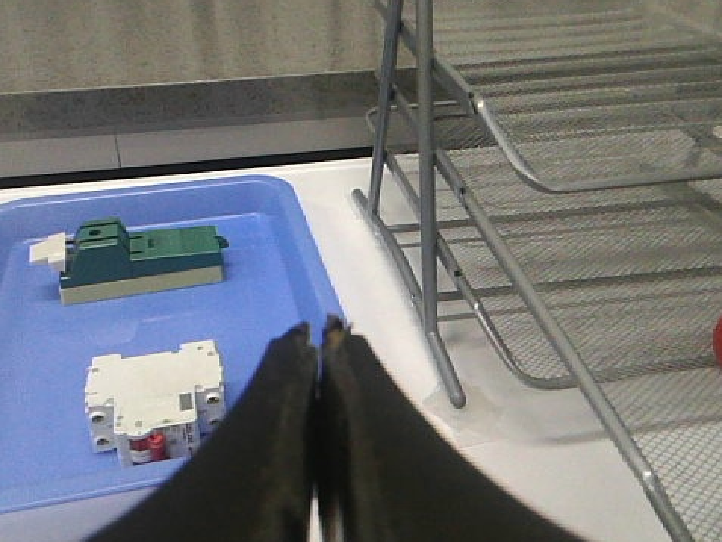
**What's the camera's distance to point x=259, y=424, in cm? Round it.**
Around 9 cm.

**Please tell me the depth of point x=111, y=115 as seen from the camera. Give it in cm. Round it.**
Approximately 68 cm.

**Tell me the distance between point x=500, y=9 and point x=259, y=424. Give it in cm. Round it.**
61 cm or so.

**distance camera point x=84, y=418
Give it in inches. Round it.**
Approximately 18 in.

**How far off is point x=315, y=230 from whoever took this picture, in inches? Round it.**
Depth: 25 in.

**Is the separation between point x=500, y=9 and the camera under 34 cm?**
No.

